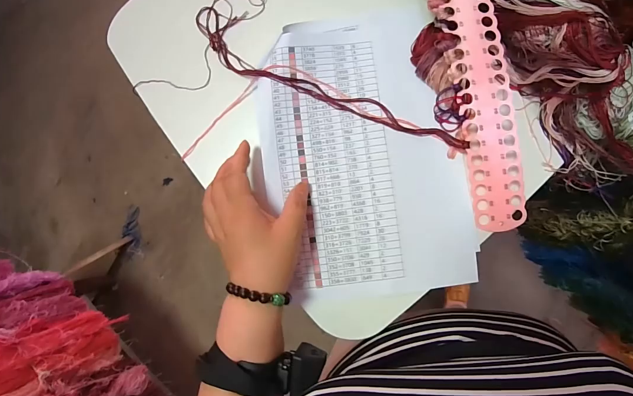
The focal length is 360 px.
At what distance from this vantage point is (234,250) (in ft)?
1.084

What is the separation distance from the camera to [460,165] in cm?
35.5

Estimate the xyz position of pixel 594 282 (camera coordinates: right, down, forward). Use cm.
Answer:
(50.8, 14.7, 51.0)

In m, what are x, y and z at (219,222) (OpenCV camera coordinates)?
(-0.095, 0.022, 0.345)

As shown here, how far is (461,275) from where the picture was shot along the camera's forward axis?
13.81 inches

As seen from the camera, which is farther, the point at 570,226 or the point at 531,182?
the point at 570,226

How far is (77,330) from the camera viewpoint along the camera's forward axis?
33.37 inches

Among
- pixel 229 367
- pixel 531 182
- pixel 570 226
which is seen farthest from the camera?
pixel 570 226

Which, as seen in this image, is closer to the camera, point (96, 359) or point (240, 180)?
point (240, 180)

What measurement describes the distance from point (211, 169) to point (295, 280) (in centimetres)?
15.4

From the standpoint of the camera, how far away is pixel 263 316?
0.312 meters

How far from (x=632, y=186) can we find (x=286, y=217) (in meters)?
0.367

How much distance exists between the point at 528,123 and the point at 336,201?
9.18 inches

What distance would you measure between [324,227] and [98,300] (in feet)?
5.448

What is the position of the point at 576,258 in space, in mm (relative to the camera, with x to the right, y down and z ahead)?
(468, 102, 526)

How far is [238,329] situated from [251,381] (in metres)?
0.048

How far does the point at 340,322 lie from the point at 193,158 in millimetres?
247

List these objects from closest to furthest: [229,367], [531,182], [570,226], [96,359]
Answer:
[229,367] < [531,182] < [570,226] < [96,359]

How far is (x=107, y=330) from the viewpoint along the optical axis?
0.964 m

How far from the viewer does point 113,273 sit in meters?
1.481

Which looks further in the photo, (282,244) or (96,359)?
(96,359)

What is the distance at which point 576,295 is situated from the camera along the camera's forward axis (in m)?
0.654

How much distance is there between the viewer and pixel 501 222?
0.339m
